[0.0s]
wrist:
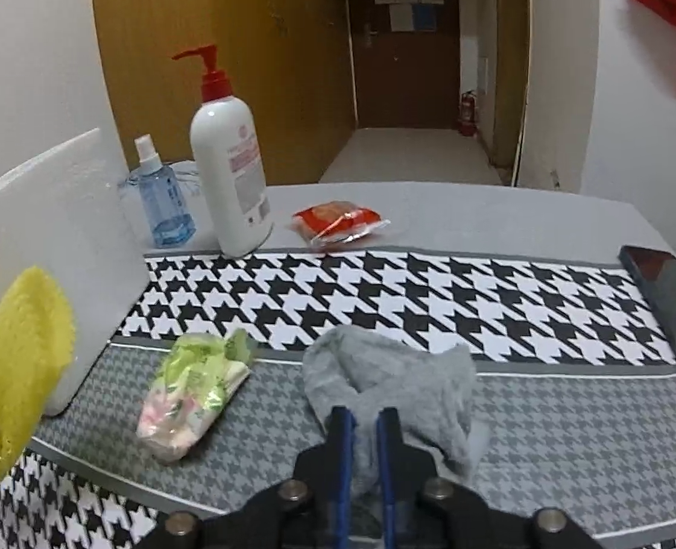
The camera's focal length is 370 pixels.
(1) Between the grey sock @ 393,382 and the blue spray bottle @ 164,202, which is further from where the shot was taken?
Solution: blue spray bottle
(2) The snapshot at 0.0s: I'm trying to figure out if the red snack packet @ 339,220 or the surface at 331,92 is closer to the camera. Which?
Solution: red snack packet @ 339,220
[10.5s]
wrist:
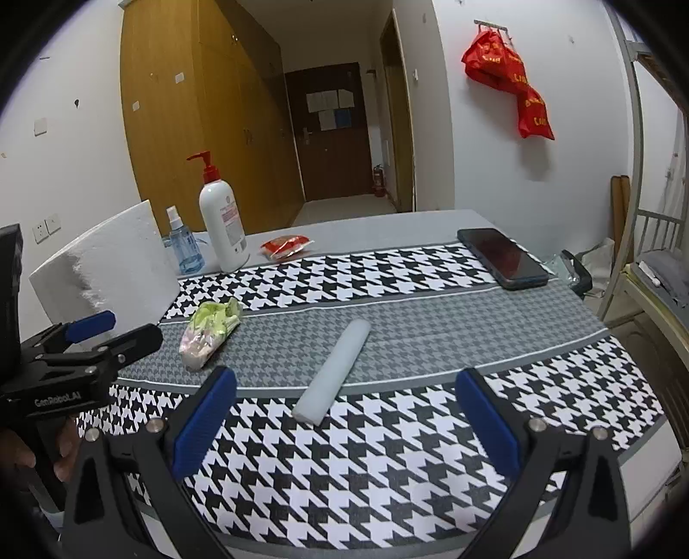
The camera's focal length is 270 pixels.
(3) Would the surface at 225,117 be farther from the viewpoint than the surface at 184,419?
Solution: Yes.
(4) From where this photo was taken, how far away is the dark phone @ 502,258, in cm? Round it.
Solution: 31
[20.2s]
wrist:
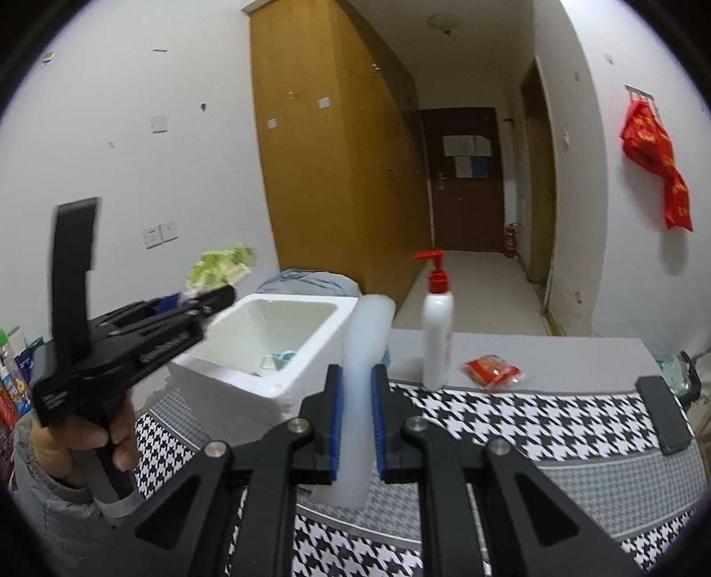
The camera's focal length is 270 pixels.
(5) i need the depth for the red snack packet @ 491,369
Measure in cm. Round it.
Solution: 36
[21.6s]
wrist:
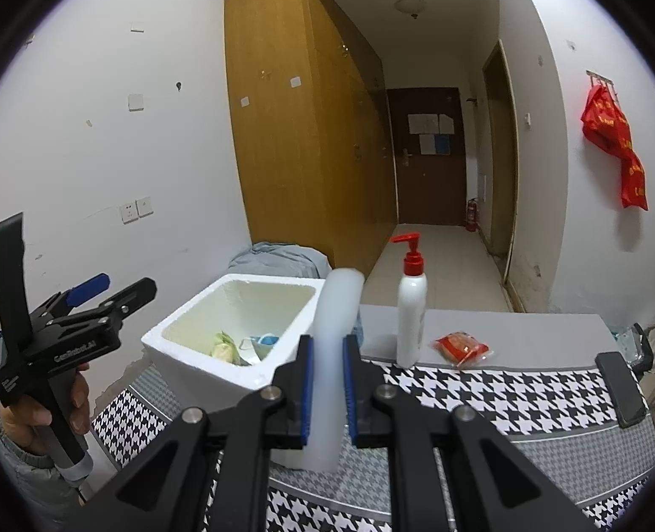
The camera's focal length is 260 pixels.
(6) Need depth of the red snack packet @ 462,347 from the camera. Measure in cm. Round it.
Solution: 35
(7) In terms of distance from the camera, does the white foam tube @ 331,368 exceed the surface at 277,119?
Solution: No.
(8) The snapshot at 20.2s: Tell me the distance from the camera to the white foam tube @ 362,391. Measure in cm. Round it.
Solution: 11
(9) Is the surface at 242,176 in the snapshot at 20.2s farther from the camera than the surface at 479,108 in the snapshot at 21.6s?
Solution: No.
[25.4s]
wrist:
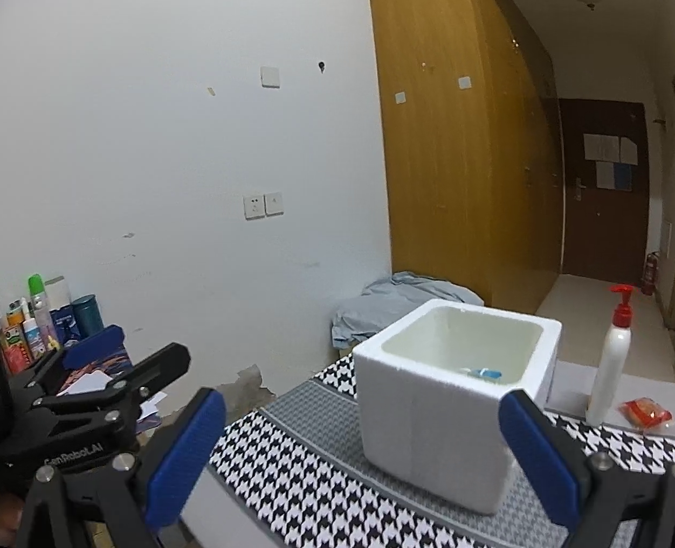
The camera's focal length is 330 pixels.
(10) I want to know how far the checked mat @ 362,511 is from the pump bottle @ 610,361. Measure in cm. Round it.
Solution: 35
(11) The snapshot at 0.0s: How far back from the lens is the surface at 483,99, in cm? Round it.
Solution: 274
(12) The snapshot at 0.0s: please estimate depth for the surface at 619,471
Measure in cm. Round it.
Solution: 13
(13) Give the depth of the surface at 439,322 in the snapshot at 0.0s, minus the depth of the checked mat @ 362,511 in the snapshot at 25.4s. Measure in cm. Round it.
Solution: -4
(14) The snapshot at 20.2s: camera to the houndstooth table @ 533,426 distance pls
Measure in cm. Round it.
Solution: 27
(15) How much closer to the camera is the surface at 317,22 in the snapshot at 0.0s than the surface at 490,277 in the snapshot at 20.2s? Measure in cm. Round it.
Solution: 47
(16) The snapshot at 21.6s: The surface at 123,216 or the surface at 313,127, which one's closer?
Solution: surface at 123,216
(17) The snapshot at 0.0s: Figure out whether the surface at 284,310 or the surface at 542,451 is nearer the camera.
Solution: surface at 542,451
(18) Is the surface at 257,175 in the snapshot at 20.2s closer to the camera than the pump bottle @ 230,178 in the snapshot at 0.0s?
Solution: No.
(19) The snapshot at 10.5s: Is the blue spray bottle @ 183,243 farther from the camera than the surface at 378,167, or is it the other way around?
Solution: surface at 378,167
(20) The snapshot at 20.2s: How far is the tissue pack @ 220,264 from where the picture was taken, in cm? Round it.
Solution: 21
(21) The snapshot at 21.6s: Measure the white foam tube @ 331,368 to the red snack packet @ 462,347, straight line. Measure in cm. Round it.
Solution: 33
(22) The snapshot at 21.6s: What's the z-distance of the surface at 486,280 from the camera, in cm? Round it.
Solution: 198
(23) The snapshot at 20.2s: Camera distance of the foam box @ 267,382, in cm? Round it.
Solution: 19
